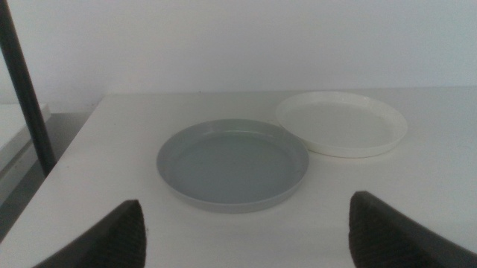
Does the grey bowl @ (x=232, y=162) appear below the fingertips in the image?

no

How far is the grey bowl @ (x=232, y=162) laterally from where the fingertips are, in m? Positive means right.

-0.011

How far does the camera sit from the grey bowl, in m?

0.443

